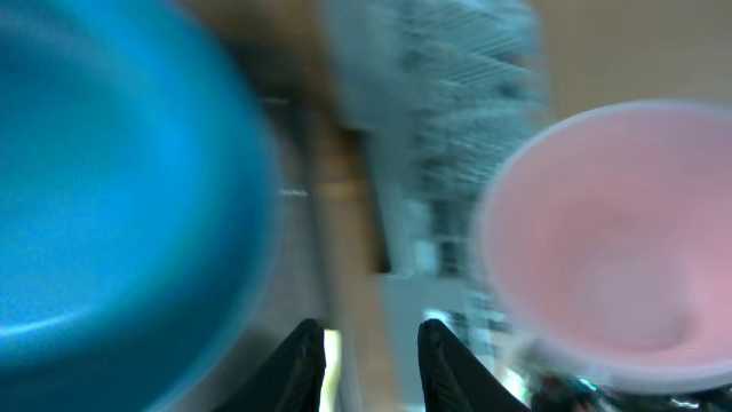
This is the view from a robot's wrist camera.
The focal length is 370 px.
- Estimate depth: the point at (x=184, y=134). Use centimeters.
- 21 cm
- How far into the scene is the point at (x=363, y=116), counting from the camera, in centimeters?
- 35 cm
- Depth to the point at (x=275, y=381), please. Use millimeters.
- 62 mm
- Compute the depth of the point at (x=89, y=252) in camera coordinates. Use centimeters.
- 18 cm
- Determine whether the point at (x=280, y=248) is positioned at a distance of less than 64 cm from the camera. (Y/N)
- Y
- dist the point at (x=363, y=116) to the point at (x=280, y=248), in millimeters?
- 150 mm
